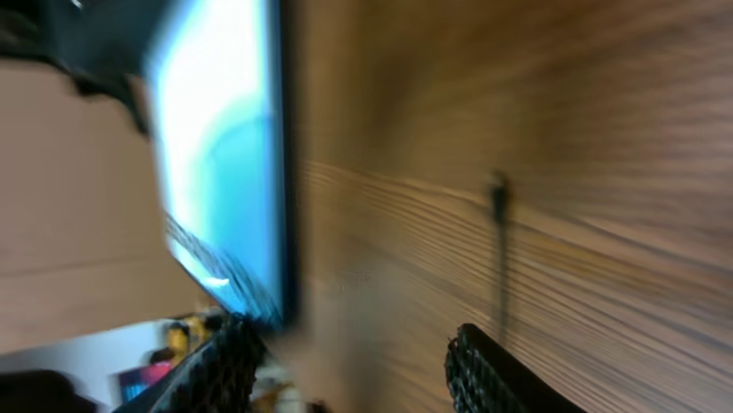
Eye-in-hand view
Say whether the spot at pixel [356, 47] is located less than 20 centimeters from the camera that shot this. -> No.
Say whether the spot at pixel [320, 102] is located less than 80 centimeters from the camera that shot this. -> Yes.
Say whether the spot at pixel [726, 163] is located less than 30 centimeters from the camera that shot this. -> Yes.
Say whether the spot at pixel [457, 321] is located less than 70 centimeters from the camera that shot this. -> Yes.
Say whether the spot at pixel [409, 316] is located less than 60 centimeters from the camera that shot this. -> Yes.
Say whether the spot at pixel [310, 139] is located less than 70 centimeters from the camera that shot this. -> Yes.
